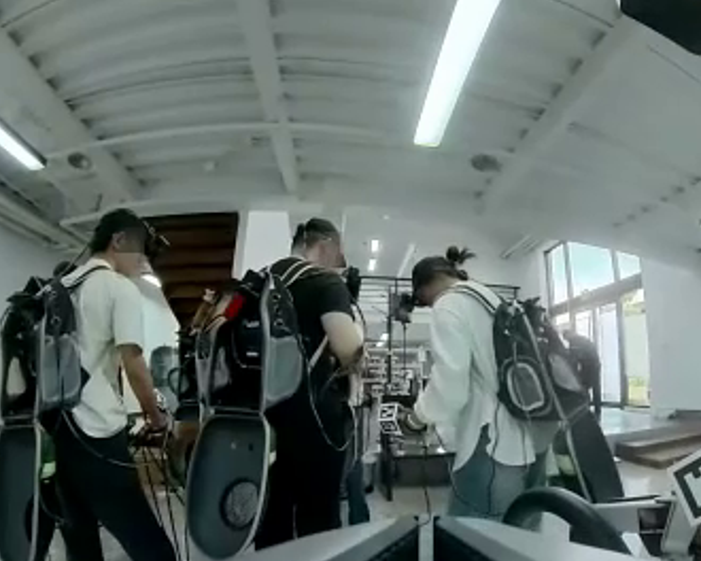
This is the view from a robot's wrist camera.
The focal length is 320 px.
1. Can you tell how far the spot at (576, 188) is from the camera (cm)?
Maybe 278.2 cm.
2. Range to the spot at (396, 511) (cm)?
Roughly 195.6 cm.
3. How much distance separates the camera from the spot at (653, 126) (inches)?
I'd say 70.2 in.
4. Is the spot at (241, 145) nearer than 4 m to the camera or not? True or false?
true
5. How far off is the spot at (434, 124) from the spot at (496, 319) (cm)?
They're about 152.0 cm apart.
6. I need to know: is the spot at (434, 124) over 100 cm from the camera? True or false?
true
